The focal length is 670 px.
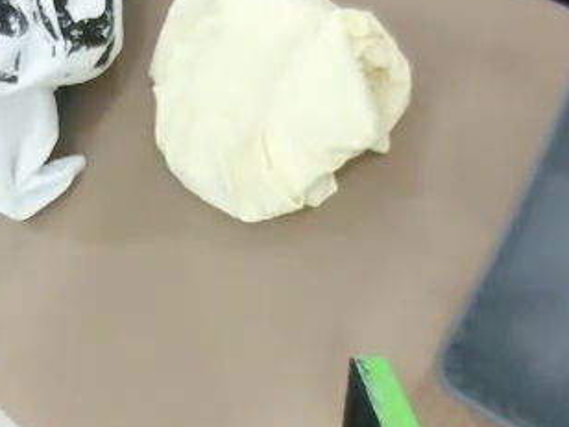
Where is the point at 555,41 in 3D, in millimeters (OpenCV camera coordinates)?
(245, -150, 556)

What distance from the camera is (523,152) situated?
1.790ft

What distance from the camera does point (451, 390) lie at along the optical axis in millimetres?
403

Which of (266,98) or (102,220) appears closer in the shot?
(266,98)

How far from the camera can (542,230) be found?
0.526 meters

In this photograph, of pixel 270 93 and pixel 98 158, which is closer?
pixel 270 93

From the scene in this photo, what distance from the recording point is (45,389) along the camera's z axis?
0.616 meters

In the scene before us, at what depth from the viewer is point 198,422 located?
1.873ft

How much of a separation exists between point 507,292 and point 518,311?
1.8 cm

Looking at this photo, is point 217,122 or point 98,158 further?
point 98,158

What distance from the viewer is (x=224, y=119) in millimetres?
570

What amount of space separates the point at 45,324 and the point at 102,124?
0.210 metres

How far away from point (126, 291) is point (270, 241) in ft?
0.478

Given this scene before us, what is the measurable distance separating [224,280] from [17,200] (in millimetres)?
222

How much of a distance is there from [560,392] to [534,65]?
0.904 ft

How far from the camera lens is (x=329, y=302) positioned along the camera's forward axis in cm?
56.3

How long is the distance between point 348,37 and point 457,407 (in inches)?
12.19

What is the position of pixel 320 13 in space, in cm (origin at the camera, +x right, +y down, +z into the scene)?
(3.3, -16.9, 55.6)

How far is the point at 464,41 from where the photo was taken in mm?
578

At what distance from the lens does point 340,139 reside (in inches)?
20.74

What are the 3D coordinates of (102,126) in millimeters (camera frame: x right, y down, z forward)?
(-182, -88, 658)
